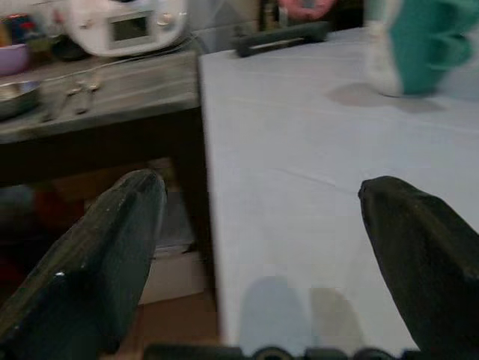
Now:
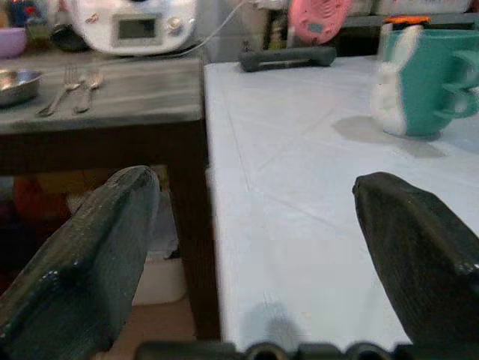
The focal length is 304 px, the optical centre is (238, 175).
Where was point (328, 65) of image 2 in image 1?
[324, 40]
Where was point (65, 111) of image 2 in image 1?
[67, 114]
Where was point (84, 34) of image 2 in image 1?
[81, 41]
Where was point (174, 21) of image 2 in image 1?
[165, 17]
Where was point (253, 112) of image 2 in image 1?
[248, 92]
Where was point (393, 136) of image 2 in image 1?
[390, 97]
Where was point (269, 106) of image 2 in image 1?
[264, 86]
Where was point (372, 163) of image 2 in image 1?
[368, 124]
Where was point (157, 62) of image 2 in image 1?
[153, 59]
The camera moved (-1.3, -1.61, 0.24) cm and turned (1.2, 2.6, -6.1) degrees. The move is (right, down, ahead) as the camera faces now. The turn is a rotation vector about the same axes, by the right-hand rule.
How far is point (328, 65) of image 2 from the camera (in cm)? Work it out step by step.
Same point in image 1: (324, 40)
Lens distortion: small
Corrected for the turn = (324, 40) rotated by (-1.2, -2.6, 6.1) degrees = (322, 58)
Parallax in y = 58 − 65 = -7 px, too small to triangulate
Depth ≈ 64.5 cm
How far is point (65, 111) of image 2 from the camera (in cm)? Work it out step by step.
Same point in image 1: (67, 114)
Lens distortion: small
Corrected for the turn = (67, 114) rotated by (-1.2, -2.6, 6.1) degrees = (57, 100)
Parallax in y = 100 − 111 = -11 px
Pixels from centre = 100 − 175 = -75 px
Depth = (focal length × move down − pixels from centre × move ahead) ÷ parallax = (304 × (-1.61) − (-75) × 0.24) ÷ (-11) = (-489.44 − (-18)) ÷ (-11) = -471.44 ÷ (-11) = 42.9 cm
